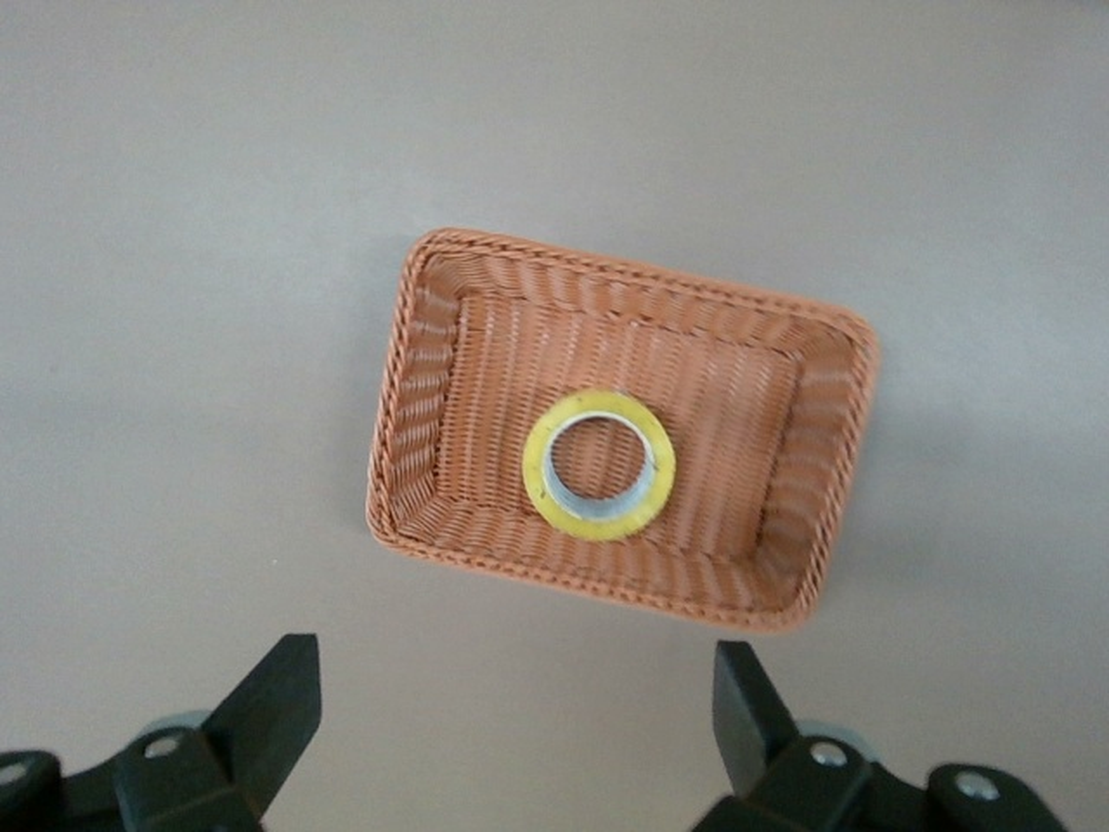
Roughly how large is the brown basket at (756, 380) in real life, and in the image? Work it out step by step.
Physical size ≈ 34.4 cm
Opposite edges: (385, 378), (850, 481)
Size in the image = √((850 − 385)² + (481 − 378)²) = 476 px
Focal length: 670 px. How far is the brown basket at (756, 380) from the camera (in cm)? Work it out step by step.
Depth = focal length × physical size / size in the image = 670 × 34.4 / 476 = 48.4 cm
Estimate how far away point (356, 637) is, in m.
0.59
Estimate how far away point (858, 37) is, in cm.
50.3
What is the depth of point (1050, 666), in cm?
55.4
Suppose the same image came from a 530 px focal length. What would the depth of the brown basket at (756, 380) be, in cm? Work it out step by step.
Depth = focal length × physical size / size in the image = 530 × 34.4 / 476 = 38.3 cm
